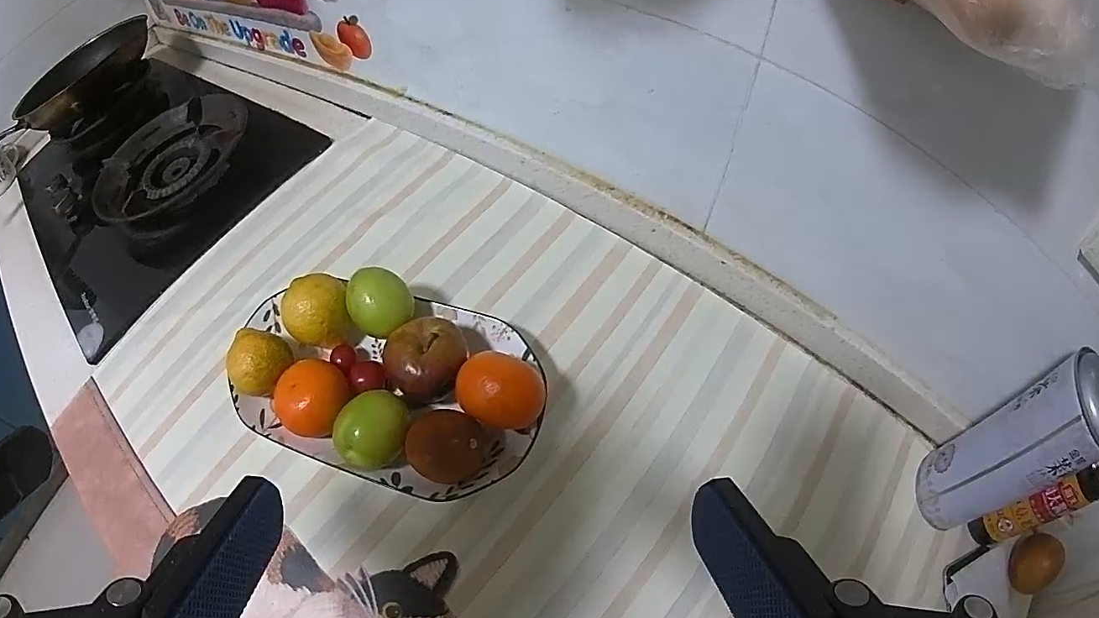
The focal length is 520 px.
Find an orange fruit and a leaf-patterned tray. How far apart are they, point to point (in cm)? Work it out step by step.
Orange fruit: at (499, 389), depth ~ 35.3 cm
Leaf-patterned tray: at (486, 332), depth ~ 42.9 cm
Difference in the image plane ~ 4.1 cm
Depth difference = 42.9 - 35.3 = 7.6 cm
Distance = sqrt(difference in the image plane**2 + depth difference**2) = sqrt(4.1**2 + 7.6**2) = 8.6 cm
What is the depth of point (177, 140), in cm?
61.8
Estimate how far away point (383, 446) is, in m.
0.358
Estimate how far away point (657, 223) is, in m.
0.449
